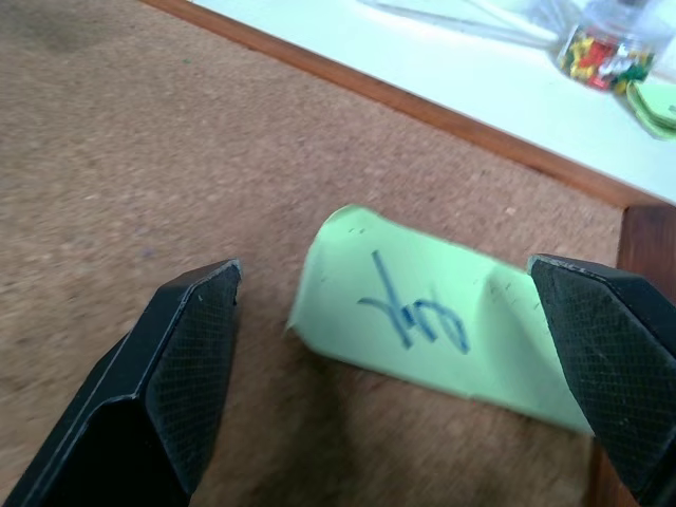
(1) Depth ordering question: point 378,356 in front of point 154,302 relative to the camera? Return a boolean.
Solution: false
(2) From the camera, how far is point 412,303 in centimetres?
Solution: 11.2cm.
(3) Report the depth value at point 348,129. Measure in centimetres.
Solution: The depth is 17.0cm.
